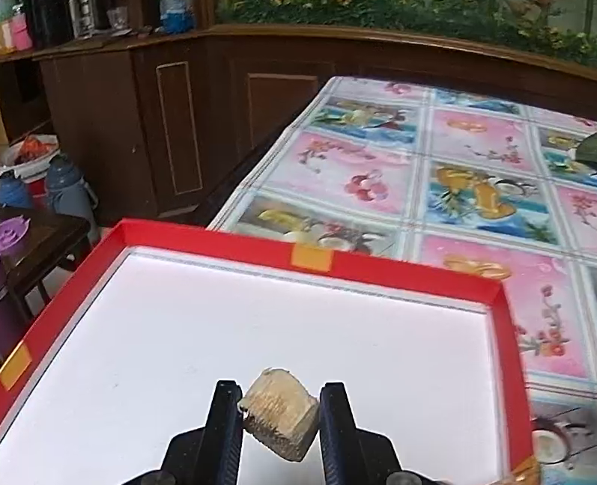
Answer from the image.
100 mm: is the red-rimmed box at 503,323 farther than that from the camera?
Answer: yes
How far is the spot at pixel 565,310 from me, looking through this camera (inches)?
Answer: Close to 11.6 in.
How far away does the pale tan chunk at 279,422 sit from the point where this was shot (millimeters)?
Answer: 103 mm or so.
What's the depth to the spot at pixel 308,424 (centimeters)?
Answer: It's 10.8 cm away.
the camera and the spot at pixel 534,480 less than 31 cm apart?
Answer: yes
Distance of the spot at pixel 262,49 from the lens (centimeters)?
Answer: Close to 134.6 cm.
